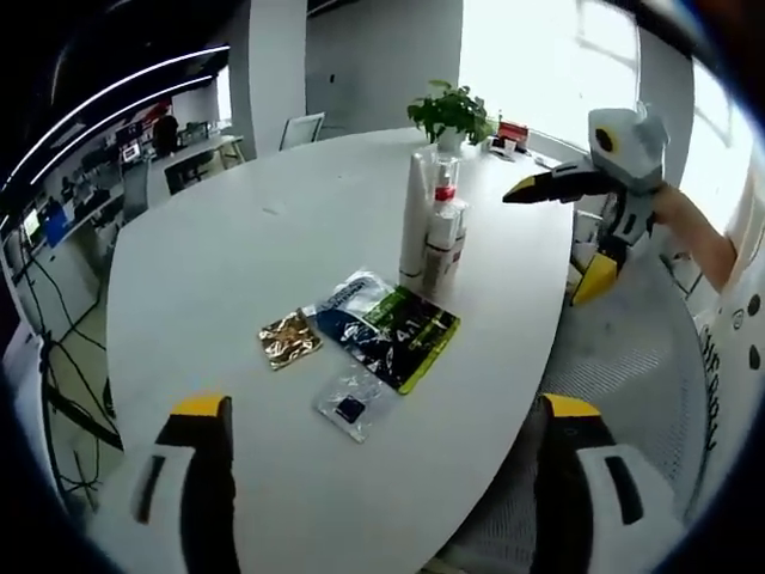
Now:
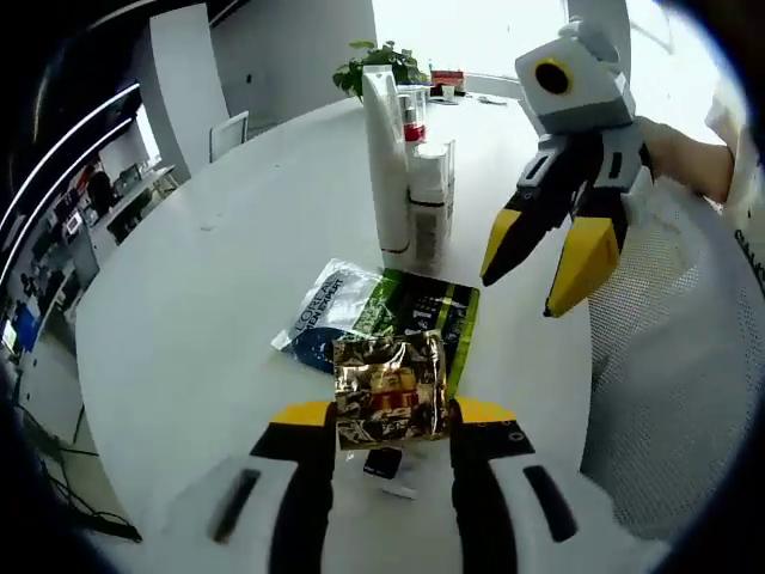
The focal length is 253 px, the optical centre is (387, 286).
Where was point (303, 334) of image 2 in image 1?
[326, 311]
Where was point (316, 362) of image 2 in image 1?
[329, 332]
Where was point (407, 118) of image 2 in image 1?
[441, 182]
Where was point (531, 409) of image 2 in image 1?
[468, 412]
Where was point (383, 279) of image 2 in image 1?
[394, 292]
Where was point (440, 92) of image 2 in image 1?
[502, 145]
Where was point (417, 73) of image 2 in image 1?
[483, 124]
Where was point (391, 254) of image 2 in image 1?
[406, 276]
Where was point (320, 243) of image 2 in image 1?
[358, 253]
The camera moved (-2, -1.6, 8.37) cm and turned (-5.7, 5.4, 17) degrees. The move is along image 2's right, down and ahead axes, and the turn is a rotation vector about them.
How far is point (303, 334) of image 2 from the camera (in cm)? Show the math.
Match in image 1: (326, 311)
Lens distortion: small
Without the rotation = (326, 311) rotated by (5.7, -5.4, -17) degrees = (308, 307)
Shift in y = 307 - 334 = -27 px
Pixels from centre = 307 - 286 = 21 px
Depth = (focal length * move down - pixels from centre * move ahead) / shift = (253 * (-1.6) - 21 * 8.37) / (-27) = (-404.8 - 175.77) / (-27) = -580.57 / (-27) = 21.5 cm
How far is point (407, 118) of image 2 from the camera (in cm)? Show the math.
Match in image 1: (441, 182)
Lens distortion: too large to triangulate
Depth: about 17.9 cm
